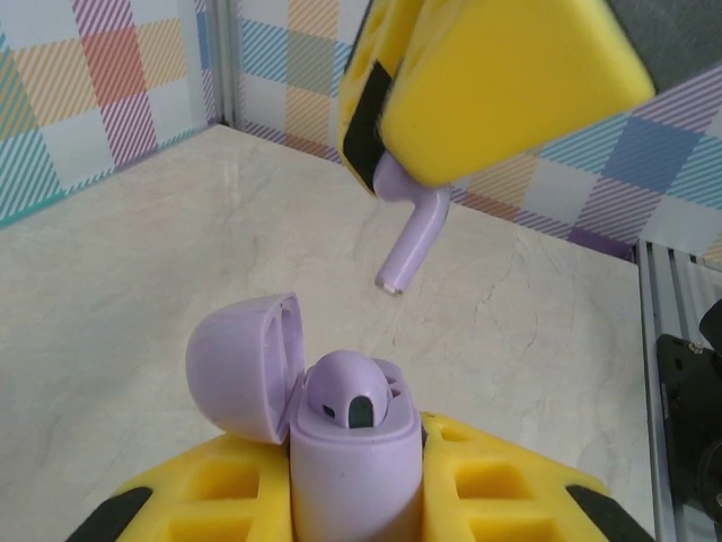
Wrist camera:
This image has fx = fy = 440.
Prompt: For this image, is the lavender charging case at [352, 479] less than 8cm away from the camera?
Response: yes

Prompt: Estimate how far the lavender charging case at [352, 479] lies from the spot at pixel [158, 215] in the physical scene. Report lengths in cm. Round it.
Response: 57cm

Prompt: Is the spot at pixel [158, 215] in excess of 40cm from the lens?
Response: yes

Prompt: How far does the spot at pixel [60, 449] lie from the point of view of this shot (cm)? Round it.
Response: 33cm

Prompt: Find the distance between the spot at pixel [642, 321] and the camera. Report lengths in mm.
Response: 520mm

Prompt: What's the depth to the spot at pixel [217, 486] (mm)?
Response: 67mm

